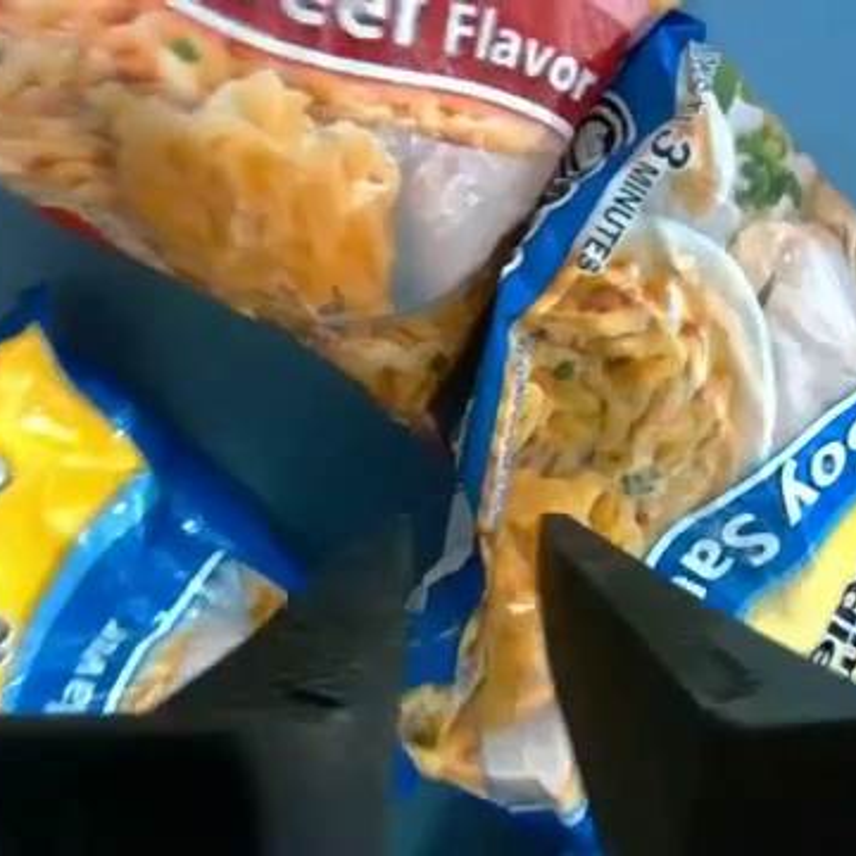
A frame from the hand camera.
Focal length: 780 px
Query: Someone faces the lens and wants the yellow-blue soy sauce packet at (778, 405). Starting from the red-orange packet at (257, 143), which way should they reach, their left or right?
Result: left
Query: Suppose the robot spins its wrist half a turn around the camera's viewing axis. Would the yellow-blue soy sauce packet at (778, 405) then appear right or left of the red-orange packet at (257, 143)?
Result: left
